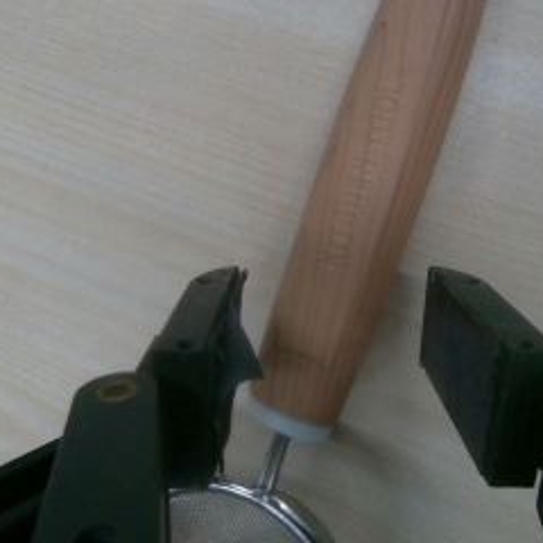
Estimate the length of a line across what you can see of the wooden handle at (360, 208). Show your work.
True size ~ 2.5 cm
Edges: (310, 191), (413, 226)
Size in pixels = sqrt((413 - 310)**2 + (226 - 191)**2) = 109 px
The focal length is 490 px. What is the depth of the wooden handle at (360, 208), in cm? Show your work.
Depth = focal length * true size / size in pixels = 490 * 2.5 / 109 = 11.2 cm
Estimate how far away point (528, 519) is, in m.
0.130
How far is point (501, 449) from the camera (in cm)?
7.2
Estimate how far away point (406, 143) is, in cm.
10.6
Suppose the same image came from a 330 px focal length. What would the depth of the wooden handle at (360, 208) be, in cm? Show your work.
Depth = focal length * true size / size in pixels = 330 * 2.5 / 109 = 7.6 cm
